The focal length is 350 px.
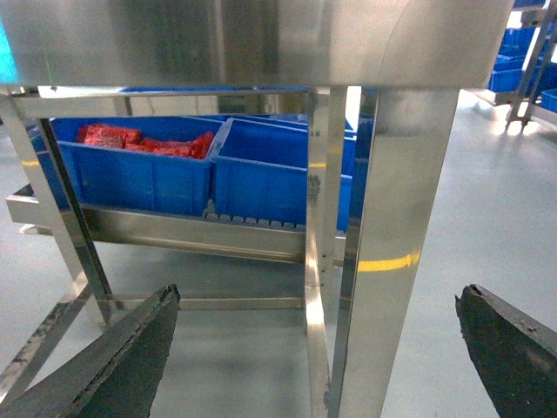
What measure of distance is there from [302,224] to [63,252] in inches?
23.84

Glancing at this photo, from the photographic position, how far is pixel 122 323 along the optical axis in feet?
0.26

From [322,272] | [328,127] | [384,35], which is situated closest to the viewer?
[384,35]

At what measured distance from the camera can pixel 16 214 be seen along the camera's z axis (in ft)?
2.90

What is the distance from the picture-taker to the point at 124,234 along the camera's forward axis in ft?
3.06

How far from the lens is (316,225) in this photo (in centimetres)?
79.5

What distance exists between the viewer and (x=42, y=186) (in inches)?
28.71

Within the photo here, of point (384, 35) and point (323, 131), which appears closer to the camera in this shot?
point (384, 35)

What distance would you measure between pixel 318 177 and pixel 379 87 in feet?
2.02

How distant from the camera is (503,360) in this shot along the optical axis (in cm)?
8.2

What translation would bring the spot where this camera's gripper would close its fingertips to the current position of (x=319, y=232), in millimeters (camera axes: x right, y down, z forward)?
(70, 17, 702)

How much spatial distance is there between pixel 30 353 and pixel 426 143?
2.777 feet

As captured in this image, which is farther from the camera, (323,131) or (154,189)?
(154,189)

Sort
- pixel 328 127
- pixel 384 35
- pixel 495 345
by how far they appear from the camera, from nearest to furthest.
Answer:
pixel 495 345 → pixel 384 35 → pixel 328 127

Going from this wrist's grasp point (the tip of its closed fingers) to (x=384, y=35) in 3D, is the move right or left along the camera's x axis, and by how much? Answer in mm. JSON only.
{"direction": "right", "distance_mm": 27}

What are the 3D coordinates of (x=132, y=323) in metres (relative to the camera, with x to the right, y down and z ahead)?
(-0.036, 0.025, 0.081)

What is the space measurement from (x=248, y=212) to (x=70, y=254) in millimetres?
448

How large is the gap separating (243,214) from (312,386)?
0.49m

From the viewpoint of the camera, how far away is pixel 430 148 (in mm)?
156

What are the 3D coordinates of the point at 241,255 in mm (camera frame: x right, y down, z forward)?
(-122, 112, 971)

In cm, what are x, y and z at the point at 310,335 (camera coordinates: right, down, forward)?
(5.4, 26.0, 75.0)

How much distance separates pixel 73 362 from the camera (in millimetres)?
68

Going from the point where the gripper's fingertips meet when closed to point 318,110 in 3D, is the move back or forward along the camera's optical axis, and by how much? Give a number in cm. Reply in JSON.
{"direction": "forward", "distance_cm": 58.9}

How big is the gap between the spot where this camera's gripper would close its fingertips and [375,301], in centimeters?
10.9

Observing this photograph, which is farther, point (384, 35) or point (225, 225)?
point (225, 225)

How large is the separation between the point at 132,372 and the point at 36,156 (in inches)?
31.38

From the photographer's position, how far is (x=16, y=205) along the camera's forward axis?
87.2 cm
